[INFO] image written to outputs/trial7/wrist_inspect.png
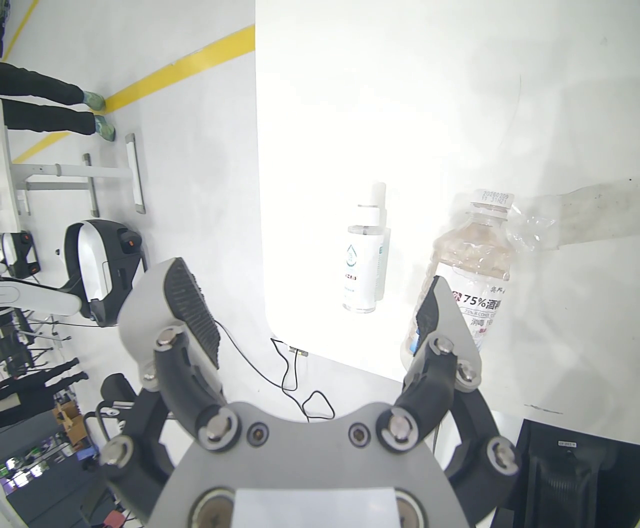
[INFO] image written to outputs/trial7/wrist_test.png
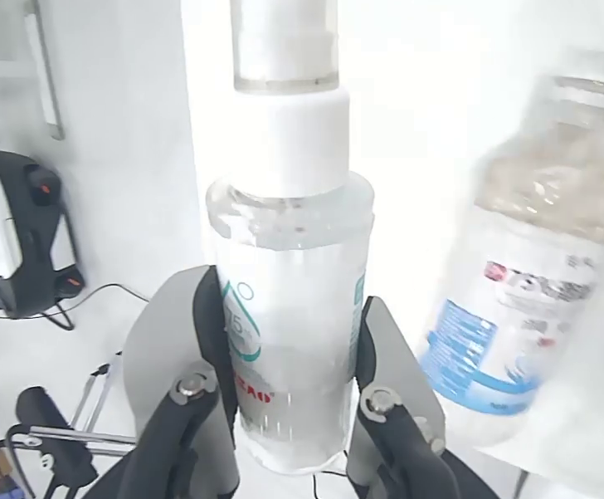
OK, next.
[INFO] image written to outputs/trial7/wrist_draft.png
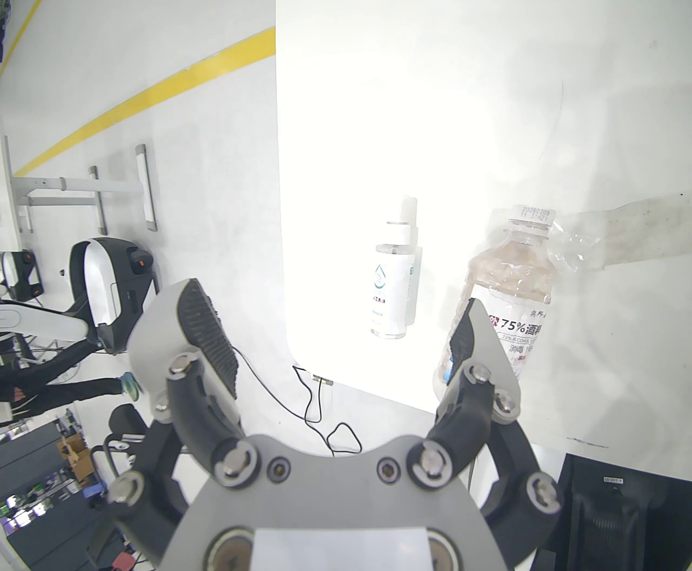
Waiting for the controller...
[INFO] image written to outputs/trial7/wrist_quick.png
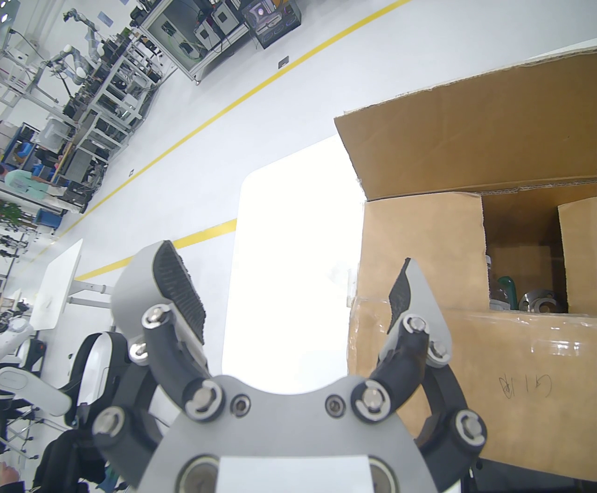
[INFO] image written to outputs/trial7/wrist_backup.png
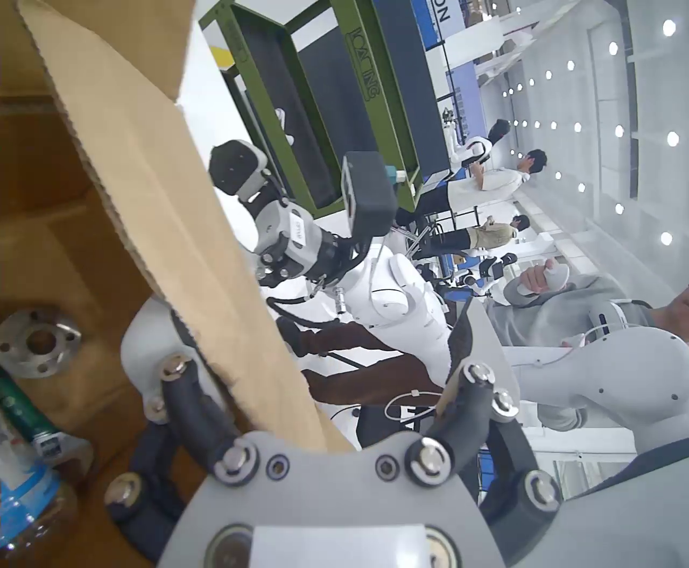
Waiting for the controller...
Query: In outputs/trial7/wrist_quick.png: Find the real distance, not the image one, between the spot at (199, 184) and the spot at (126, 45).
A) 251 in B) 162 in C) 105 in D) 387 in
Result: B
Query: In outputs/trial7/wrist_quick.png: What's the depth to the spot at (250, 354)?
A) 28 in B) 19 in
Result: B
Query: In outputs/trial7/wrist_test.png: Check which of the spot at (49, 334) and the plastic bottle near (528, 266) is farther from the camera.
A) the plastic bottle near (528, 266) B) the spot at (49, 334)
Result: B
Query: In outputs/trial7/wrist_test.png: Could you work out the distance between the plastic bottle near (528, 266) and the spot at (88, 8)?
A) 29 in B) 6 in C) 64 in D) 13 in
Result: C
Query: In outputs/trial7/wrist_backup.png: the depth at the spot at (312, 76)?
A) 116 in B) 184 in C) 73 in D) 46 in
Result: D
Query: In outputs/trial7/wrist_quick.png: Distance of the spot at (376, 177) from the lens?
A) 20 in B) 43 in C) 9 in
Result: C
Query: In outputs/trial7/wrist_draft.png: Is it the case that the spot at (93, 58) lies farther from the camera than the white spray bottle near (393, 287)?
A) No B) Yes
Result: B
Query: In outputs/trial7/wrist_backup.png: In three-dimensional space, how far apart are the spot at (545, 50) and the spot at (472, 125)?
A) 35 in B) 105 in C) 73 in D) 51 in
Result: B
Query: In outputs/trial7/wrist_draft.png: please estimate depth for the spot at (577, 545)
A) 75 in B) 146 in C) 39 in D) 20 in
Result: D
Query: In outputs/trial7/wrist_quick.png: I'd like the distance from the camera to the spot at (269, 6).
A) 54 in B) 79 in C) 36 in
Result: B
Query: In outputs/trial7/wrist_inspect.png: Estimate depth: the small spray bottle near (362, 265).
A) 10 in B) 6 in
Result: A
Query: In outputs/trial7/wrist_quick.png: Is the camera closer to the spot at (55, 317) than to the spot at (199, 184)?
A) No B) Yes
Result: B
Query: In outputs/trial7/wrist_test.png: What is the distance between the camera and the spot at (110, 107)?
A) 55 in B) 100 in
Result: A
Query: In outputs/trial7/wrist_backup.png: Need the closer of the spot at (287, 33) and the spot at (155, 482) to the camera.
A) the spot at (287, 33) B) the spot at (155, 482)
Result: B
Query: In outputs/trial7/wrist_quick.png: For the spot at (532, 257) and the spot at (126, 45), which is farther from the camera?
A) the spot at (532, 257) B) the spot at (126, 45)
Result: B
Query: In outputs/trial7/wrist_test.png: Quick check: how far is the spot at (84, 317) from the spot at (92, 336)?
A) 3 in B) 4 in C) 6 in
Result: B
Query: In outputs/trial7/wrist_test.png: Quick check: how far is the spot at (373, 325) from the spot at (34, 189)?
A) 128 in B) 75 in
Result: B
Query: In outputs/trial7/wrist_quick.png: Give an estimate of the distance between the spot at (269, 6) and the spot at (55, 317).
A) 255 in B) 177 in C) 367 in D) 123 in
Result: D
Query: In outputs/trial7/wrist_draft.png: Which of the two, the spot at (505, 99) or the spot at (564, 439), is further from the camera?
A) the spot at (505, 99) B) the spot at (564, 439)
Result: B
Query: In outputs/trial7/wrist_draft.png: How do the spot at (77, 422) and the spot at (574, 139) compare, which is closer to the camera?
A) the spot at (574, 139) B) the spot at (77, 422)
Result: A
